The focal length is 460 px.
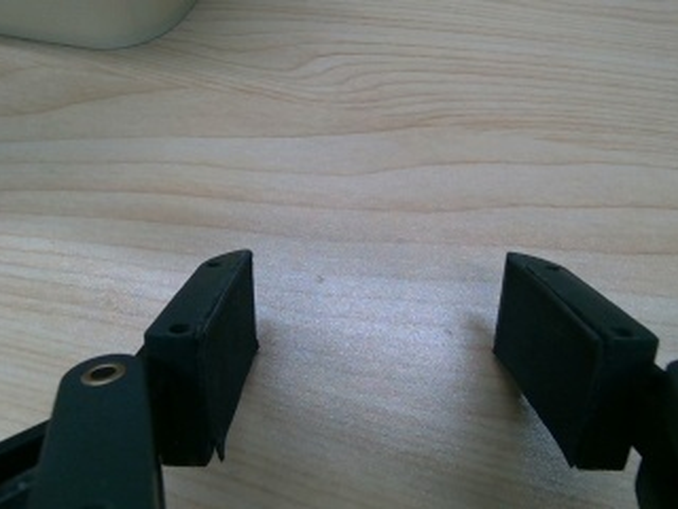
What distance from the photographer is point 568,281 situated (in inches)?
3.10

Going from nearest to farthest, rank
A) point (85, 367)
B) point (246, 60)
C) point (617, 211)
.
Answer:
point (85, 367) < point (617, 211) < point (246, 60)

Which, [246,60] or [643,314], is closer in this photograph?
[643,314]

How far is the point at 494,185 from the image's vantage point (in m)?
0.13

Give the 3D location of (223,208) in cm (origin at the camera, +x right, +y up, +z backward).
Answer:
(-3.2, 1.3, -12.7)

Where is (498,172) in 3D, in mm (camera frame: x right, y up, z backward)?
(47, 24, -135)

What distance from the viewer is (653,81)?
0.16 m

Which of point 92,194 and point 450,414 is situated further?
point 92,194

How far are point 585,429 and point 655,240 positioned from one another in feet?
0.27

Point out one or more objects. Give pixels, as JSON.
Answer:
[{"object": "bin", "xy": [49, 20]}]

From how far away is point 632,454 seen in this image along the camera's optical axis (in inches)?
3.36

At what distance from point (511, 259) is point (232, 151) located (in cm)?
8.8

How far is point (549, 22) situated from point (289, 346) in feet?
0.52

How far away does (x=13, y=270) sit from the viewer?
0.381ft

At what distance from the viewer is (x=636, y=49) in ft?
0.54

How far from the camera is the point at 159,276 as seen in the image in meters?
0.12

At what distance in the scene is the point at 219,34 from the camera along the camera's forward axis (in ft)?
0.55

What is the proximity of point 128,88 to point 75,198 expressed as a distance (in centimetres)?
4.6
